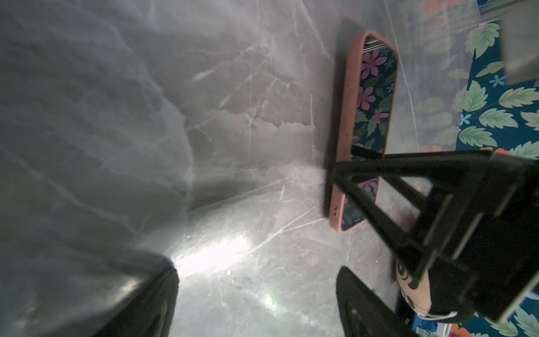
**Question:** Lining up with the pink case at column 348, row 117 — what's the left/right and up/down move for the gripper?
**Answer:** That's 7.6 centimeters right and 5.5 centimeters up.

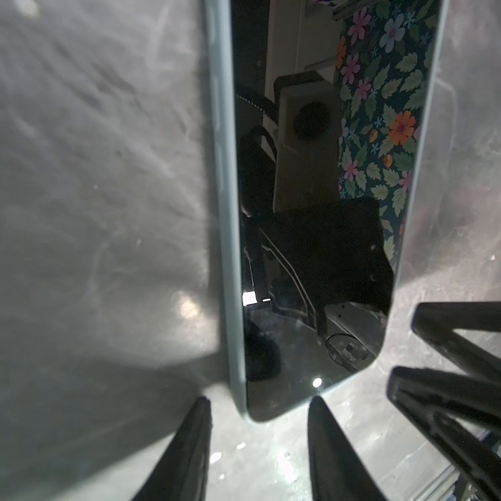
**Question:** Lining up with the phone at column 310, row 260 — what's the left/right and up/down move for the gripper?
**Answer:** That's 1.7 centimeters right and 4.4 centimeters up.

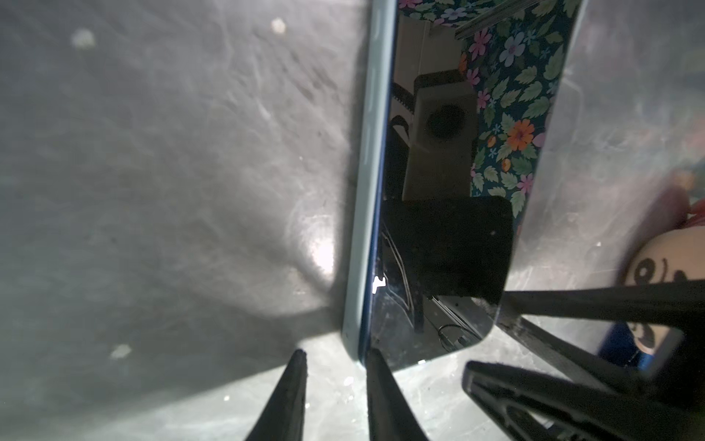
**Question:** Lining up with the phone case at column 366, row 191 — what's the left/right and up/down move for the gripper?
**Answer:** That's 1.0 centimeters right and 6.0 centimeters up.

